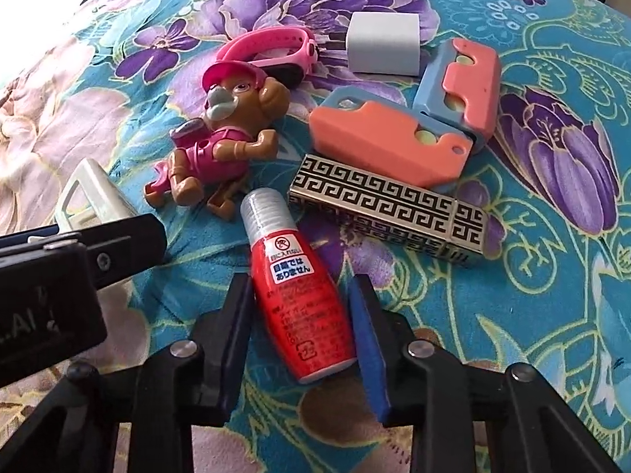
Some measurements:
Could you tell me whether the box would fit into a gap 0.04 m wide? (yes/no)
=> Yes
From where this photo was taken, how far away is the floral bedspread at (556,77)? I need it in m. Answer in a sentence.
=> In camera coordinates, the floral bedspread has a depth of 0.175 m.
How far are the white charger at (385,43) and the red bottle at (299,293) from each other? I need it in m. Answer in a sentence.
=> The distance of the white charger from the red bottle is about 0.143 m.
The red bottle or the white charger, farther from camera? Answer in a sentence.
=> Between the red bottle and the white charger, the more distant from the lens is the white charger.
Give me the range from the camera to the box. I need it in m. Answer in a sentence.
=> The z-distance from the camera to the box is 0.127 m.
